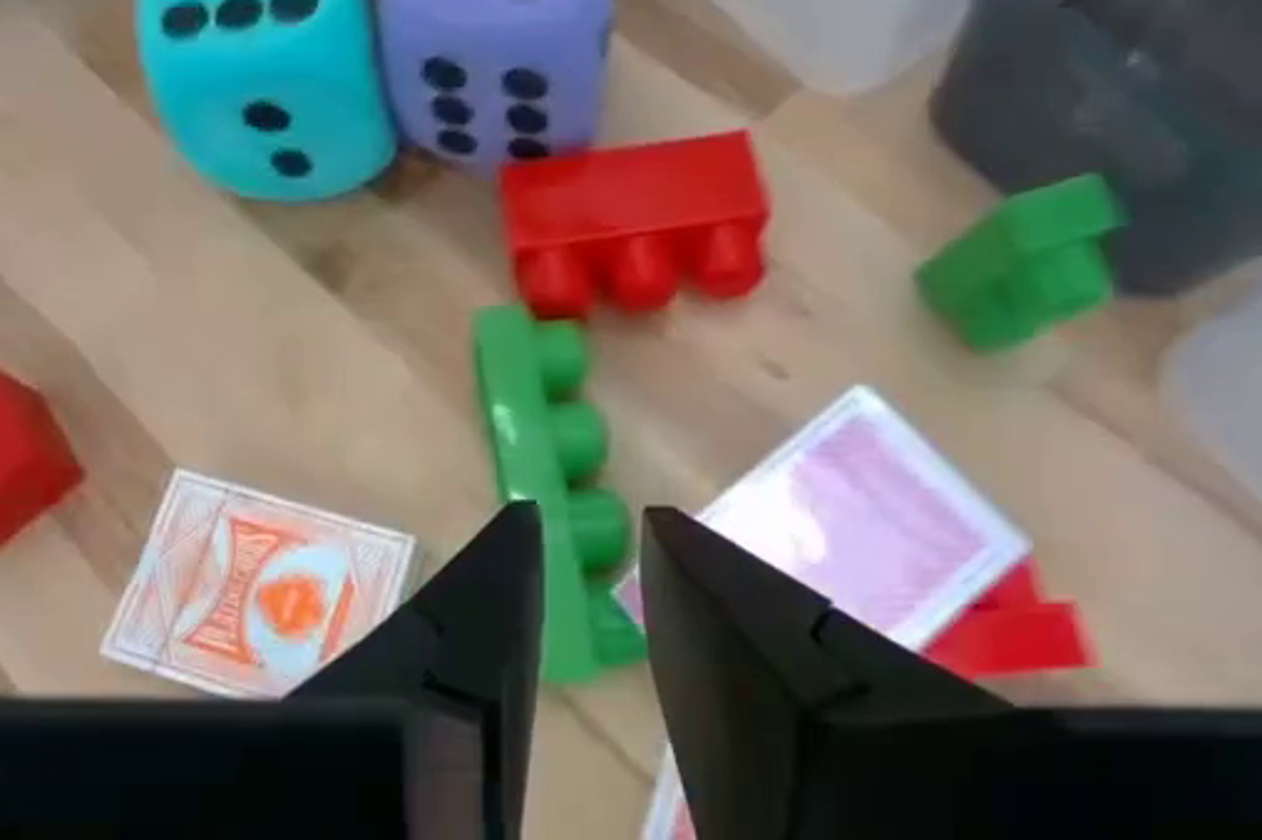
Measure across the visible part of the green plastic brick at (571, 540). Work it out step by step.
True size ≈ 12.3 cm
Edges: (516, 307), (602, 667)
Size in the image = √((602 - 516)² + (667 - 307)²) = 370 px
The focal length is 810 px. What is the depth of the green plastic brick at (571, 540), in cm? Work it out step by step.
Depth = focal length × true size / size in the image = 810 × 12.3 / 370 = 26.9 cm
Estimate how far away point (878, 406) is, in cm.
24.4
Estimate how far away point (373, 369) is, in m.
0.31
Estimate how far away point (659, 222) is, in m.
0.29
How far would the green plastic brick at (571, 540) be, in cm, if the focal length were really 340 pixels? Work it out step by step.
Depth = focal length × true size / size in the image = 340 × 12.3 / 370 = 11.3 cm
